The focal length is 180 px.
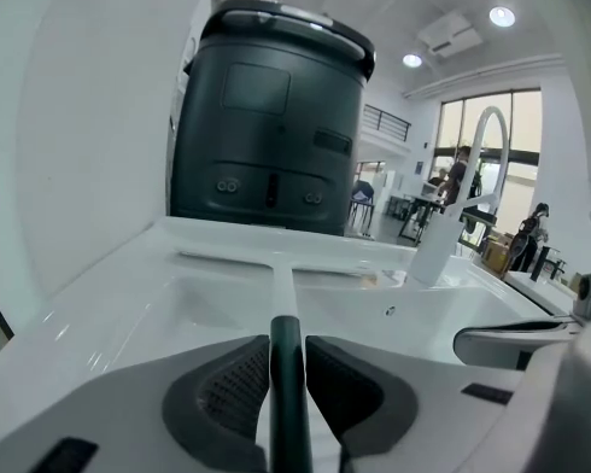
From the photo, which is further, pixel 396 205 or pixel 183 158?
pixel 396 205

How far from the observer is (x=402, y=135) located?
16.860ft

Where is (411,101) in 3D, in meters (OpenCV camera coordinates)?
(3.838, -4.441, 4.716)

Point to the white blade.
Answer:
(273,261)

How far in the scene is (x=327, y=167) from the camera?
486mm

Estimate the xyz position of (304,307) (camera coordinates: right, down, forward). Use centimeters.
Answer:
(1.1, 8.3, 20.5)

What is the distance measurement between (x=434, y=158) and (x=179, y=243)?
682.6 cm

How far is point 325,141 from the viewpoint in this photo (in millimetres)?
458

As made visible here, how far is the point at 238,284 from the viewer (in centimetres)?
18.6

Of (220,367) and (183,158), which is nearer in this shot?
(220,367)

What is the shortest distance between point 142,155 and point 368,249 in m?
0.374

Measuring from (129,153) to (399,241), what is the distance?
3.122 metres

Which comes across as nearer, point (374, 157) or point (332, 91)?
point (332, 91)

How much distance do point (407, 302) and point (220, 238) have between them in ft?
0.958

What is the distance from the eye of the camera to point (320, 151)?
1.518 ft

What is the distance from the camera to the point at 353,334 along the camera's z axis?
8.93 inches

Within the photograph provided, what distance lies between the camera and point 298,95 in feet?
1.299

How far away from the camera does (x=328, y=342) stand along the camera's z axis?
0.307ft
